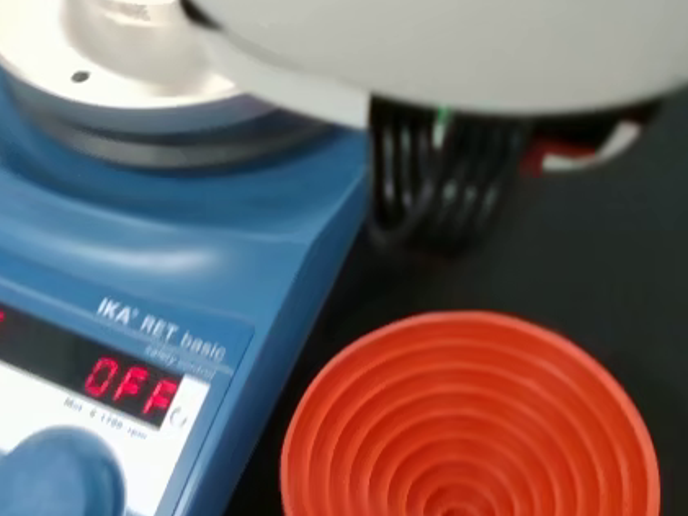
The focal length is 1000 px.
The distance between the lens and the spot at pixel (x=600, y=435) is 27.9 centimeters.
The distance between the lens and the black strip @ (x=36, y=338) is 29.8 centimeters.
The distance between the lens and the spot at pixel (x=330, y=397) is 28.6 centimeters.
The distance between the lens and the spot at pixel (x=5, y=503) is 26.8 centimeters.
